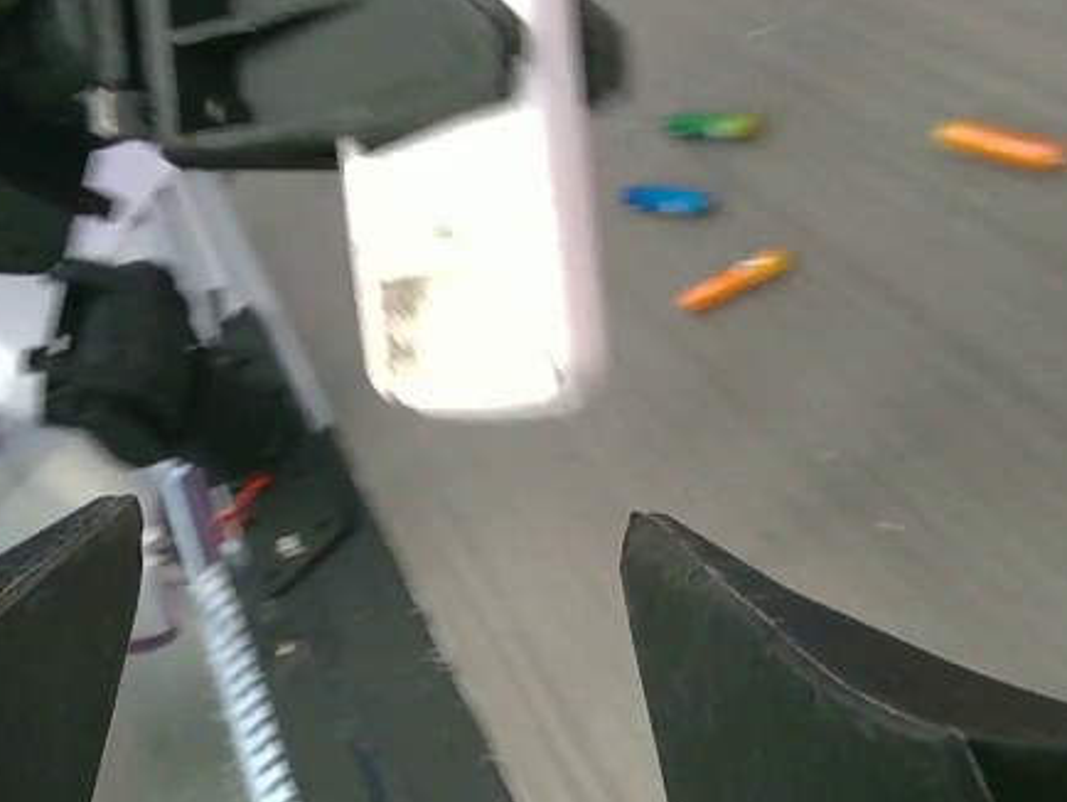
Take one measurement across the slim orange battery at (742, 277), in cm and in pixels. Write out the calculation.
Actual size ≈ 4.7 cm
Endpoints: (681, 308), (791, 253)
Apparent size = √((791 - 681)² + (308 - 253)²) = 123 px
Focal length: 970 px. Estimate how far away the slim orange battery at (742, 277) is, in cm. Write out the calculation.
Distance from the camera = focal length × actual size / apparent size = 970 × 4.7 / 123 = 37.1 cm
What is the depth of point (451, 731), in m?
0.404
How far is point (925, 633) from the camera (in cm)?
30.2
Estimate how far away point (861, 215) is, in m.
0.367
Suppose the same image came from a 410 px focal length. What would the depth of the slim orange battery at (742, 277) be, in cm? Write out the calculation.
Distance from the camera = focal length × actual size / apparent size = 410 × 4.7 / 123 = 15.7 cm
